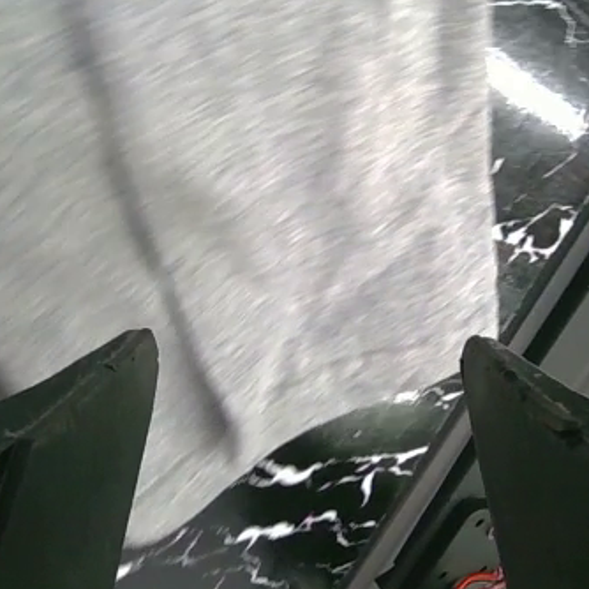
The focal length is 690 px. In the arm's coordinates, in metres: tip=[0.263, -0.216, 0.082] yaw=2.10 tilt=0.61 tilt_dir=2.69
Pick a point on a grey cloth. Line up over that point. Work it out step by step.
Grey cloth: pixel (270, 201)
Going straight down, the gripper lands at: (196, 230)
Offset right in the image ~ 0.024 m
Offset up in the image ~ 0.003 m
Image right, in the arm's axes = (cos(yaw), sin(yaw)) = (cos(2.10), sin(2.10)) = (-0.505, 0.863)
Image up, in the arm's axes = (-sin(yaw), cos(yaw)) = (-0.863, -0.505)
Move = offset right * image right + offset up * image up = 0.024 * (-0.505, 0.863) + 0.003 * (-0.863, -0.505) = (-0.015, 0.019) m
New position = tip + move = (0.263, -0.216) + (-0.015, 0.019) = (0.248, -0.197) m
Distance to move = sqrt((-0.015)**2 + 0.019**2) = 0.024 m
Lined up before the move (within 0.02 m)? 0.024 >= 0.02, so no
